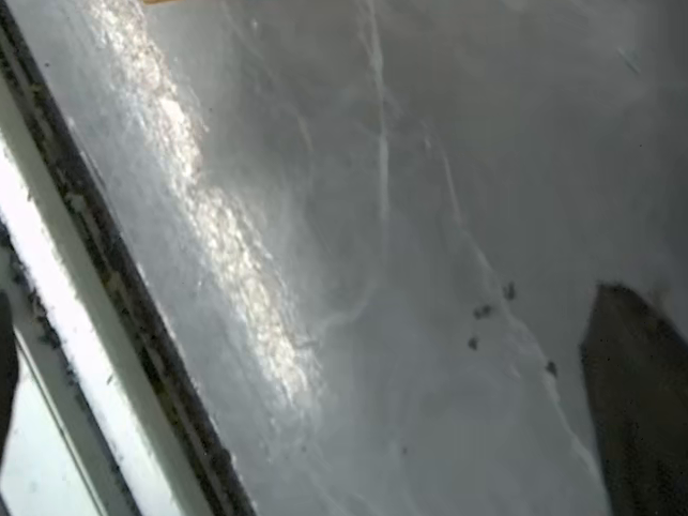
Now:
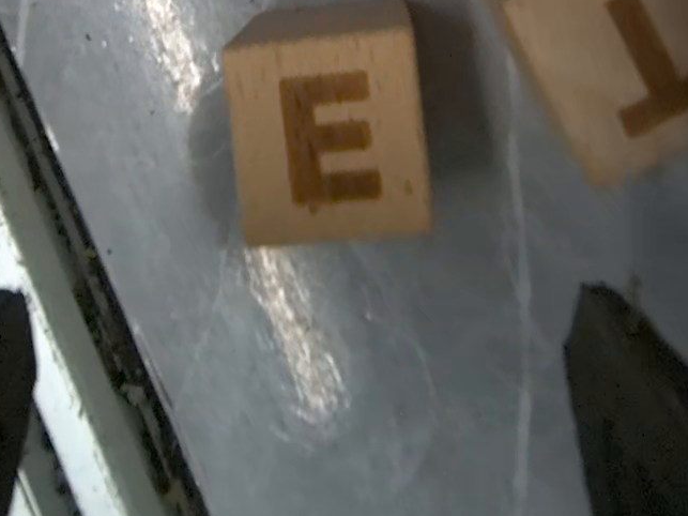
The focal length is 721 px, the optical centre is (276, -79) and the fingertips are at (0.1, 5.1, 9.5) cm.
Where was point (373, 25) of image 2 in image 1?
out of view
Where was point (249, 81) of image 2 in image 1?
out of view
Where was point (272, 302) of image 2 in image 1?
[180, 89]
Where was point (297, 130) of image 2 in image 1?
out of view
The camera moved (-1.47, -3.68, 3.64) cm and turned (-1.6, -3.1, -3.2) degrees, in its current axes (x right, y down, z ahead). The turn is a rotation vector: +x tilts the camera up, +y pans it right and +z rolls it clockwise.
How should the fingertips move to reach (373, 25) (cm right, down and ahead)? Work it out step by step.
In image 1: out of view, so can't triangulate
Depth ~ 11.4 cm
Right of the camera = (x - centre x) * depth / focal length = (373 - 276) * 11.4 / 721 = 1.5 cm
Down from the camera = (y - centre y) * depth / focal length = (25 - (-79)) * 11.4 / 721 = 1.6 cm
Offset = (right, down, depth) - fingertips = (1.5, 1.6, 11.4) - (0.1, 5.1, 9.5) = (1.4, -3.5, 1.9) cm
If I closed now, would that point be between the fingertips? no
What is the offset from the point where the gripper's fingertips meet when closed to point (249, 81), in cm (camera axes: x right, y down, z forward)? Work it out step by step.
In image 1: out of view, so can't triangulate
Depth ~ 11.1 cm
Right of the camera ~ -0.4 cm
Down from the camera ~ 2.3 cm
Offset = (right, down, depth) - fingertips = (-0.4, 2.3, 11.1) - (0.1, 5.1, 9.5) = (-0.5, -2.8, 1.6) cm
If I closed now, would that point be between the fingertips? no
